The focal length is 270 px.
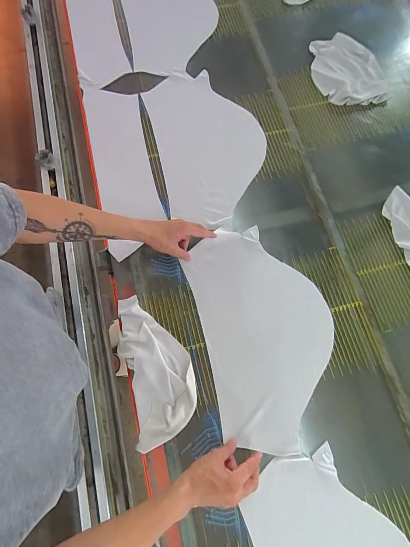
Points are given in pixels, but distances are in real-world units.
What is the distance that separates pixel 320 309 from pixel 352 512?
0.381 m

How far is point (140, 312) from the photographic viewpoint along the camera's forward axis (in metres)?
0.603

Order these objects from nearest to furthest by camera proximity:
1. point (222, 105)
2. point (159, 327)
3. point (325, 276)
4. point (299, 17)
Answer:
point (159, 327) → point (325, 276) → point (222, 105) → point (299, 17)

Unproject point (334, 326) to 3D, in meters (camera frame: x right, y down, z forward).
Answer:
(0.293, 0.120, 0.619)

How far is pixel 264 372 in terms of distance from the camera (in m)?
0.610

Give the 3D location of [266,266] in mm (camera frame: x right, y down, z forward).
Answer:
(148, -16, 654)

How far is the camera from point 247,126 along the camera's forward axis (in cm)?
71.4

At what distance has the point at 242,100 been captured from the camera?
79.6 cm

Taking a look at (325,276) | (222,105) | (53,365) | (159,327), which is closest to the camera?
(53,365)

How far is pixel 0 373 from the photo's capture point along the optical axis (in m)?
0.274

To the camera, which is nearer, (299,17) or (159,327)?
(159,327)

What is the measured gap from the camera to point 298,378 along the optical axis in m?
0.595

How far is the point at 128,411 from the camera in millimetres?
1300

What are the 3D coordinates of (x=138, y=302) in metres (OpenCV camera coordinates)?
(-0.149, 0.064, 0.610)

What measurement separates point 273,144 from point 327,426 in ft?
2.311

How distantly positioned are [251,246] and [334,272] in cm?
21.0

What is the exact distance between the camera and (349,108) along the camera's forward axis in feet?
2.731

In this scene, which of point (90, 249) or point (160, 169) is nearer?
point (90, 249)

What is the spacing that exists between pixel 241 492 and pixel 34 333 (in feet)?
1.362

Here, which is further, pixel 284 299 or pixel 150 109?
pixel 150 109

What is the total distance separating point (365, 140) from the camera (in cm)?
77.1

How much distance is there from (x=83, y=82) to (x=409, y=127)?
936mm

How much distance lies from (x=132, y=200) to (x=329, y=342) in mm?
574
